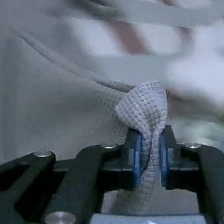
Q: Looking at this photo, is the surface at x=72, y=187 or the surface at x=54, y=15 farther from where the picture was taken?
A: The surface at x=54, y=15
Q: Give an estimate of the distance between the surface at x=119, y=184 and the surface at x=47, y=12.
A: Approx. 13.3 inches
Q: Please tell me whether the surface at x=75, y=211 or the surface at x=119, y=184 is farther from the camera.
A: The surface at x=119, y=184
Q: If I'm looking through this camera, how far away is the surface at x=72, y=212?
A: Approx. 2.8 inches
